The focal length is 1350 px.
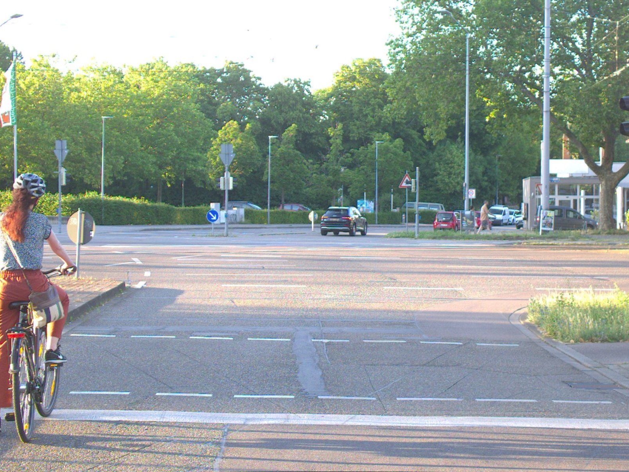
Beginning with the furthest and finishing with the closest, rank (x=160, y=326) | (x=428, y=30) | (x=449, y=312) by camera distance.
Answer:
(x=428, y=30) > (x=449, y=312) > (x=160, y=326)

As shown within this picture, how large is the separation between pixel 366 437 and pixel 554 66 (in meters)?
58.2

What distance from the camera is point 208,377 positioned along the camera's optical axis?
1270 centimetres

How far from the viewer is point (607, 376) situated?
13629 millimetres

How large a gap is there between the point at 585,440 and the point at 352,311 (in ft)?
36.1

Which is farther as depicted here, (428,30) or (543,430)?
(428,30)

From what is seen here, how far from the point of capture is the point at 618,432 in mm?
9916

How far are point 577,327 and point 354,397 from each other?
20.4 feet

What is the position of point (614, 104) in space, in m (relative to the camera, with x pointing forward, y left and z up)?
(62.90, -14.02, 6.11)

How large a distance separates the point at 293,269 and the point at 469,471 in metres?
21.5

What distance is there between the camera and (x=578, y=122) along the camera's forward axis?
65752 mm

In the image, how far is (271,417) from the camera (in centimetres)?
1032

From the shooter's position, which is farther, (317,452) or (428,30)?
(428,30)

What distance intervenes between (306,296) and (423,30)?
47.1m

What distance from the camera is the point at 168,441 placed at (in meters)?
9.23

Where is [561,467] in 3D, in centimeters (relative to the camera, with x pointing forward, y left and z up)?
(844, -155, -144)

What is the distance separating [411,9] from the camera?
69774 mm

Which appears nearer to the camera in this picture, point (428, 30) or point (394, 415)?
point (394, 415)

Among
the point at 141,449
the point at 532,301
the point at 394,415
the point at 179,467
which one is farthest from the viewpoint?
the point at 532,301

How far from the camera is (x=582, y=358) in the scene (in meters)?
15.1

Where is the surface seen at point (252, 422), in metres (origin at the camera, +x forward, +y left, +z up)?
(10.01, 0.46, -1.38)

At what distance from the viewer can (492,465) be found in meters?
8.54

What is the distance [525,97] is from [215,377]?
63.6m
